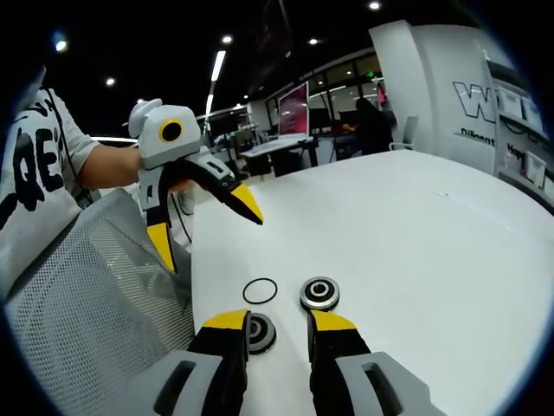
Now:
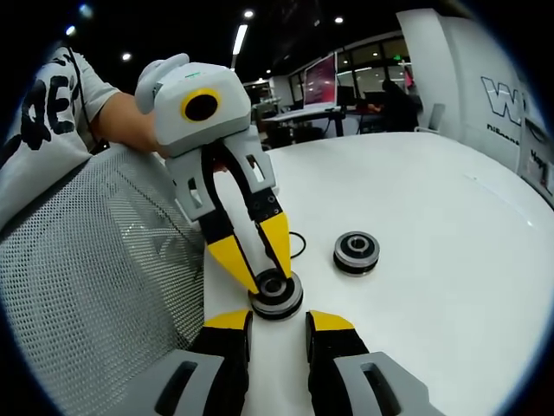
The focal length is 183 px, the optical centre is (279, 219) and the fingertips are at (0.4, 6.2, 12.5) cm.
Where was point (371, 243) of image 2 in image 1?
[331, 286]
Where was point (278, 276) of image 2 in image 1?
[254, 319]
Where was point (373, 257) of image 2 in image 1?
[334, 298]
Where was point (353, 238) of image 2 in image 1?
[315, 284]
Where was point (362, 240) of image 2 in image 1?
[323, 285]
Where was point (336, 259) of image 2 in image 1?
[302, 303]
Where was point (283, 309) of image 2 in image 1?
[260, 345]
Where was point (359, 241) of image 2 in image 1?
[320, 286]
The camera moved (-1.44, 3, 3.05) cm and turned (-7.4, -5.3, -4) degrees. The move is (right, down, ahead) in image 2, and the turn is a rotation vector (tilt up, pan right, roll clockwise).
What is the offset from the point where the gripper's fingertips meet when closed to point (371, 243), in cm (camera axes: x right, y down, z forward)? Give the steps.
In image 1: (331, 286)
Lens distortion: too large to triangulate
Depth by eye: about 14.8 cm
Right of the camera: about 8.2 cm
Down from the camera: about 2.1 cm
From the fingertips = (right, down, depth) - fingertips = (8.2, 2.1, 14.8) - (0.4, 6.2, 12.5) = (7.8, -4.1, 2.3) cm
Between the fingers? no
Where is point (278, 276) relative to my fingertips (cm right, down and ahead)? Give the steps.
In image 1: (254, 319)
Lens distortion: too large to triangulate
Depth by eye: about 13.8 cm
Right of the camera = (x - centre x) * depth / focal length = (278 - 279) * 13.8 / 183 = -0.1 cm
Down from the camera = (y - centre y) * depth / focal length = (276 - 219) * 13.8 / 183 = 4.3 cm
From the fingertips = (right, down, depth) - fingertips = (-0.1, 4.3, 13.8) - (0.4, 6.2, 12.5) = (-0.5, -1.9, 1.3) cm
Between the fingers? no
